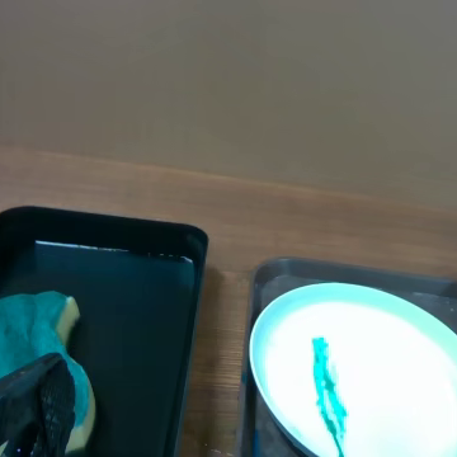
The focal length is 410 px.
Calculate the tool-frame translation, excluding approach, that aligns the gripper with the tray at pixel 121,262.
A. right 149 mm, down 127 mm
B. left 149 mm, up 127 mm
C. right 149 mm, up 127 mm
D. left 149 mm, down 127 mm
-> D
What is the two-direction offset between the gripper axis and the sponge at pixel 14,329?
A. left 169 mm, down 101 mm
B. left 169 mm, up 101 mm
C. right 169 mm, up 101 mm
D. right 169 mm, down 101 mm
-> A
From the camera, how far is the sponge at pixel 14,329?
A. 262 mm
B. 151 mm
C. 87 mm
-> A
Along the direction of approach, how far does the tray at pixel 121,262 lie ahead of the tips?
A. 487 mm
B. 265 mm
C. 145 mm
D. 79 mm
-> B
